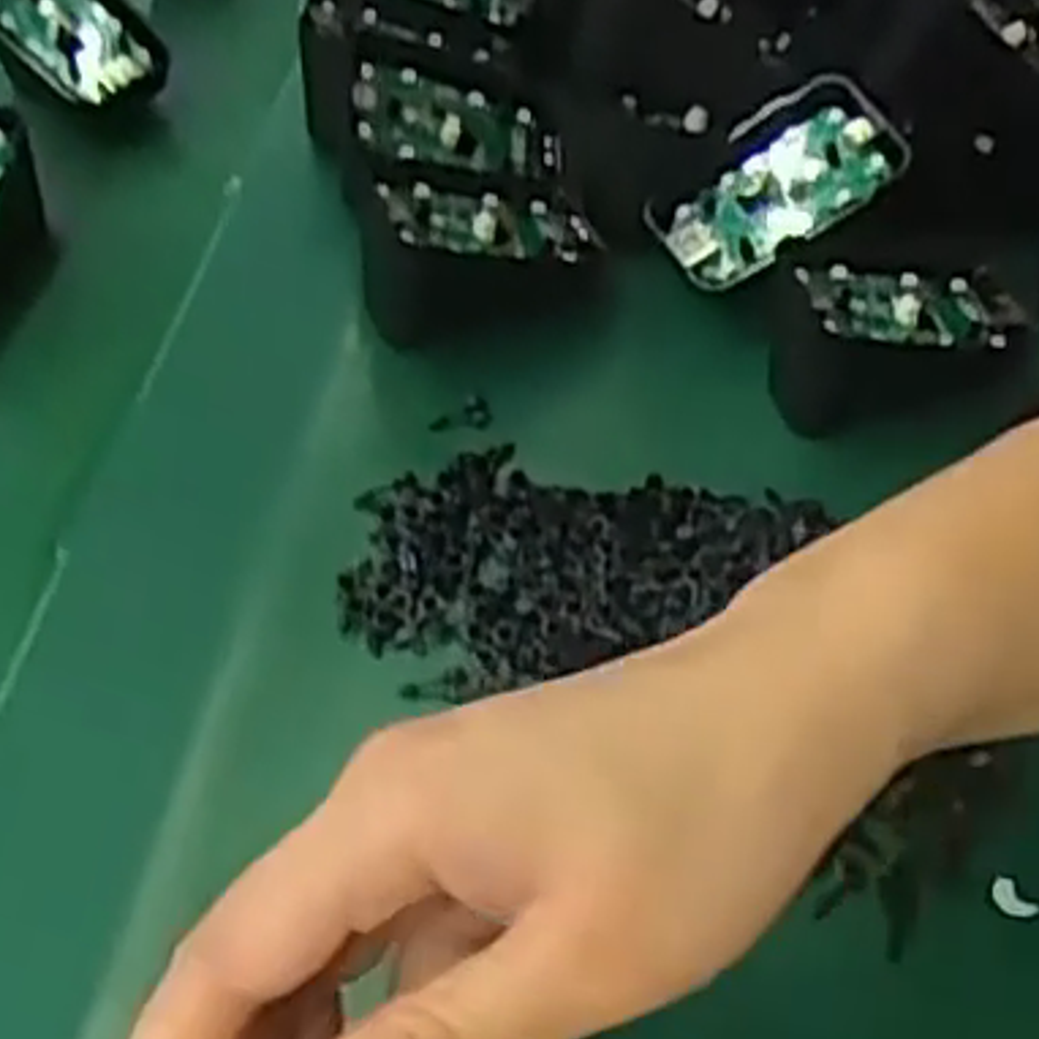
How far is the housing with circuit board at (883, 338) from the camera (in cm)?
43.6
